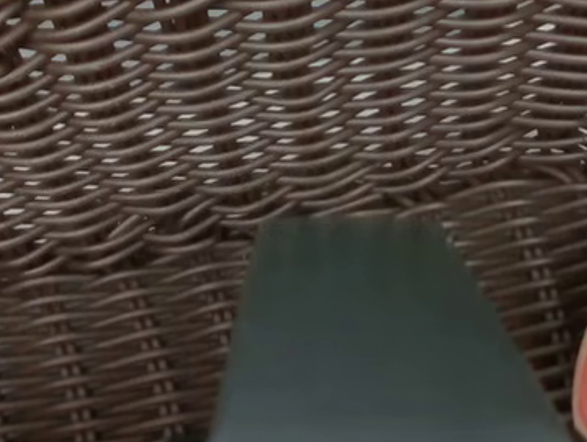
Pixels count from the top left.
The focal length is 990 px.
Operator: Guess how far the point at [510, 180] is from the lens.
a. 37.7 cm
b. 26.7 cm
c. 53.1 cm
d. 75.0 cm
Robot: b.
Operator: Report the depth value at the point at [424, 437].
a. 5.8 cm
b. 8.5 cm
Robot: b.
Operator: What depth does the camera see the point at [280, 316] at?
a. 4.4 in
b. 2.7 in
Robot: a.
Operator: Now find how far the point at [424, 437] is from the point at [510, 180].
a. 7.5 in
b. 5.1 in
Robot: a.
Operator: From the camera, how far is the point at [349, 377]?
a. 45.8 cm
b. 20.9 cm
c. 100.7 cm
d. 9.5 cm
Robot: d.
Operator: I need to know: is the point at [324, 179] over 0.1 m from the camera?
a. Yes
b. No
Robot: a.
